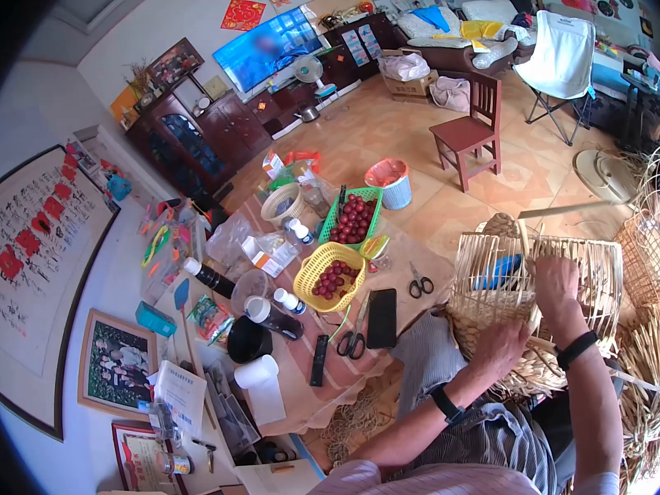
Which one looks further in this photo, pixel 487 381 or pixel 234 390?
pixel 234 390

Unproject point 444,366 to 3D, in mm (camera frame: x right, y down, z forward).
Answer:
(244, 259, 465)

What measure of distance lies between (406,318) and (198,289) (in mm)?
915

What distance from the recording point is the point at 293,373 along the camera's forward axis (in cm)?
65.9

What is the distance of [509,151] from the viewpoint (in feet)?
3.640

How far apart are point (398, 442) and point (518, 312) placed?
1.063ft

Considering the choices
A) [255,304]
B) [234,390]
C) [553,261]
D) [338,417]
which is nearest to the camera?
[553,261]

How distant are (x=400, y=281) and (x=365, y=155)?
1.419 meters

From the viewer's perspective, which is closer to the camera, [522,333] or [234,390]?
[522,333]

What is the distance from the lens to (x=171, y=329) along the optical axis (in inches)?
34.27

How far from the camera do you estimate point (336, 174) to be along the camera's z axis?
188.3 centimetres

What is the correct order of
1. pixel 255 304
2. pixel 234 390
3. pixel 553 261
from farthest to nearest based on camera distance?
pixel 234 390 → pixel 255 304 → pixel 553 261

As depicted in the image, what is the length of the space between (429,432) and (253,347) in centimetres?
66.7

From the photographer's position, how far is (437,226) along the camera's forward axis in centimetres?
119.4

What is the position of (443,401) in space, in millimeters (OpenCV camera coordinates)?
(175, 244, 316)

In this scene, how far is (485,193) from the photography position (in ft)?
3.831

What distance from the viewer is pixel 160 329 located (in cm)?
83.5

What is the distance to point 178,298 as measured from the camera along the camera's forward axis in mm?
992

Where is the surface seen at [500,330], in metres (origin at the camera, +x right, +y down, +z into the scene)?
(0.286, 0.140, 0.341)

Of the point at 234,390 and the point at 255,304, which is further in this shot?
the point at 234,390

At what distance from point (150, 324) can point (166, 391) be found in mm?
296

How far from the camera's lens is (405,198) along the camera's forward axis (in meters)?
1.342

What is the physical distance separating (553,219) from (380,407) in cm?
117.7
